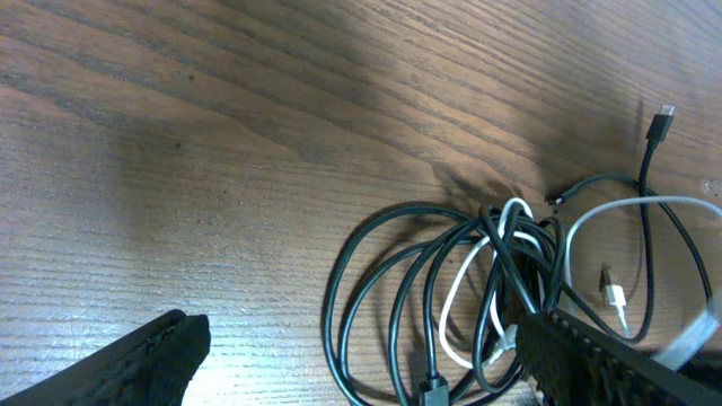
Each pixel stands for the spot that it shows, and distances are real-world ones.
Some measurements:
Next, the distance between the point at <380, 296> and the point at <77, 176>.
14.6 cm
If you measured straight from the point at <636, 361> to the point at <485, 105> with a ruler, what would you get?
18.7 cm
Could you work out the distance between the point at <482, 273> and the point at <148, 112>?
19.7 cm
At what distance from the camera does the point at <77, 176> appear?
14.0 cm
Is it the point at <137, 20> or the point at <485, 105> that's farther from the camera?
the point at <485, 105>
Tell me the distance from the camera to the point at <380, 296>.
19.7 cm
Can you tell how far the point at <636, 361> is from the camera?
6.9 cm
